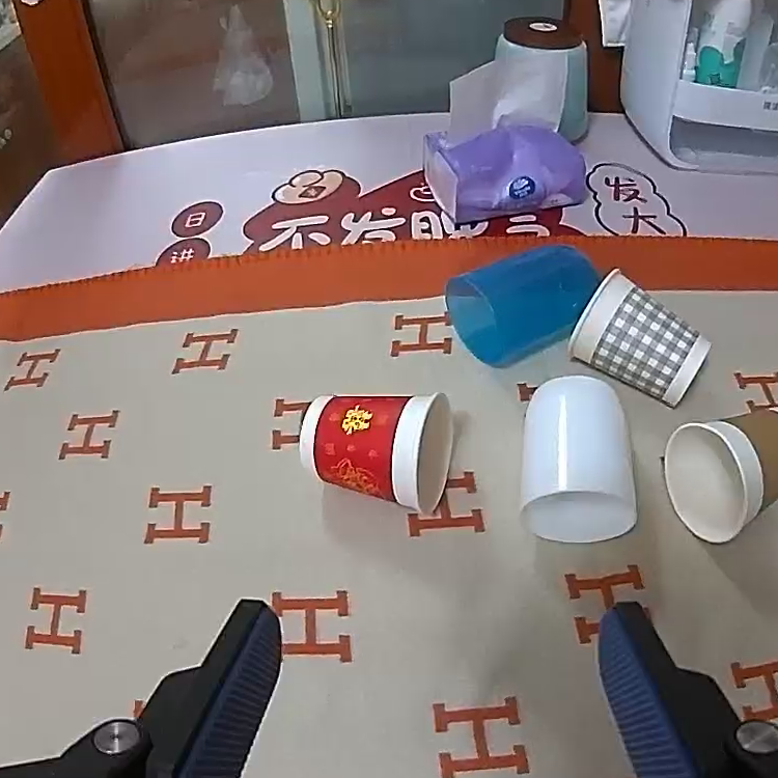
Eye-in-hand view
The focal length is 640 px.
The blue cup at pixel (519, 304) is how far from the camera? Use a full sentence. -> The blue cup at pixel (519, 304) lies at roughly 0.445 m from the camera.
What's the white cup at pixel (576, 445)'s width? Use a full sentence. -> The white cup at pixel (576, 445) is approximately 0.064 m in width.
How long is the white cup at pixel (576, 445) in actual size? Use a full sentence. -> Judging from the image, the white cup at pixel (576, 445) is about 0.103 m long.
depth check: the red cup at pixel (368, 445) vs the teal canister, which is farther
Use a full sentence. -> In terms of distance to the camera, between the red cup at pixel (368, 445) and the teal canister the larger belongs to the teal canister.
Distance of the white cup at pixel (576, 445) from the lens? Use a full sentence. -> Relative to the camera, the white cup at pixel (576, 445) sits at a depth of 0.364 m.
